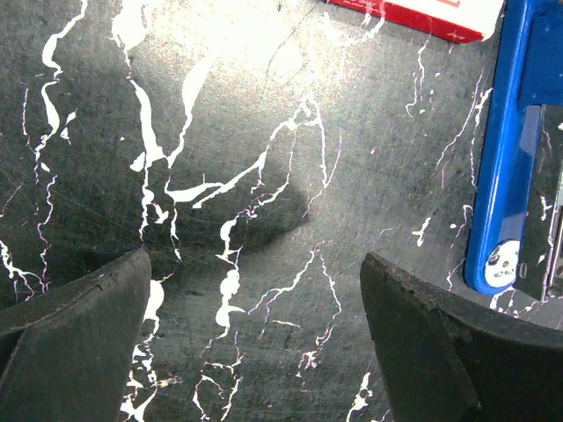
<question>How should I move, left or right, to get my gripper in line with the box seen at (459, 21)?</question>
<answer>right</answer>
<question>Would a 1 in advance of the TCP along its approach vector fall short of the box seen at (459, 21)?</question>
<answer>yes</answer>
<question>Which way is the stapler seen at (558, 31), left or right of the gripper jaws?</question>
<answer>right</answer>
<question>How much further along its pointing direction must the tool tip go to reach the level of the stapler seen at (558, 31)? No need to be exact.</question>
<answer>7 cm</answer>
